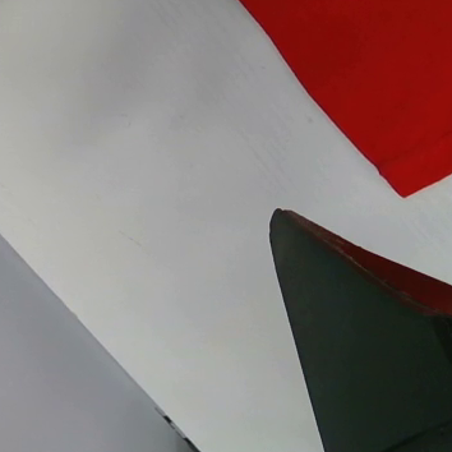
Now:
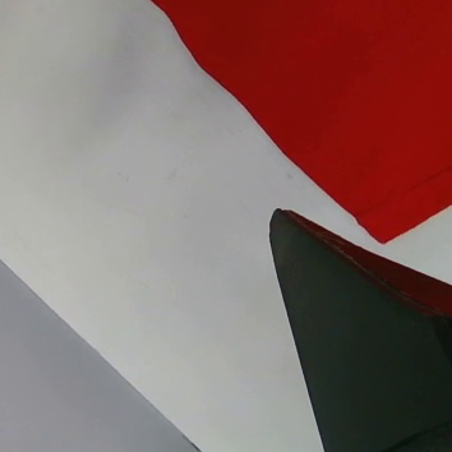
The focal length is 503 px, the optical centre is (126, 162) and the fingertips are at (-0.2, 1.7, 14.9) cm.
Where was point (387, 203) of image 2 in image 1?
[412, 153]
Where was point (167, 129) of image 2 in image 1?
[182, 64]
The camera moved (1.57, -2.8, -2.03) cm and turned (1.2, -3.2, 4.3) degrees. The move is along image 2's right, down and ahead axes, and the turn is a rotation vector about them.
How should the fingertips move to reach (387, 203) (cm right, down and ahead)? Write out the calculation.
Match in image 1: (412, 153)
Lens distortion: small
Without the rotation = (412, 153) rotated by (-1.2, 3.2, -4.3) degrees = (449, 140)
Parallax in y = 140 - 203 = -63 px
Pixels from centre = 140 - 162 = -22 px
Depth = (focal length · move down - pixels from centre · move ahead) / parallax = (503 · (-2.8) - (-22) · (-2.03)) / (-63) = (-1408.4 - 44.66) / (-63) = -1453.06 / (-63) = 23.1 cm
Right of the camera = (x - centre x) · depth / focal length = (387 - 126) · 23.1 / 503 = 12.0 cm
Down from the camera = (y - centre y) · depth / focal length = (203 - 162) · 23.1 / 503 = 1.9 cm
Offset = (right, down, depth) - fingertips = (12.0, 1.9, 23.1) - (-0.2, 1.7, 14.9) = (12.2, 0.2, 8.2) cm
If I closed now, would that point be between the fingertips? no
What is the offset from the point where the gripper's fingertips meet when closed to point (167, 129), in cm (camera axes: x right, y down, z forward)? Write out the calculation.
Match in image 1: (182, 64)
Lens distortion: small
Without the rotation = (182, 64) rotated by (-1.2, 3.2, -4.3) degrees = (203, 69)
Parallax in y = 69 - 129 = -60 px
Pixels from centre = 69 - 162 = -93 px
Depth = (focal length · move down - pixels from centre · move ahead) / parallax = (503 · (-2.8) - (-93) · (-2.03)) / (-60) = (-1408.4 - 188.79) / (-60) = -1597.19 / (-60) = 26.6 cm
Right of the camera = (x - centre x) · depth / focal length = (167 - 126) · 26.6 / 503 = 2.2 cm
Down from the camera = (y - centre y) · depth / focal length = (129 - 162) · 26.6 / 503 = -1.7 cm
Offset = (right, down, depth) - fingertips = (2.2, -1.7, 26.6) - (-0.2, 1.7, 14.9) = (2.4, -3.4, 11.7) cm
If I closed now, would that point be between the fingertips? no
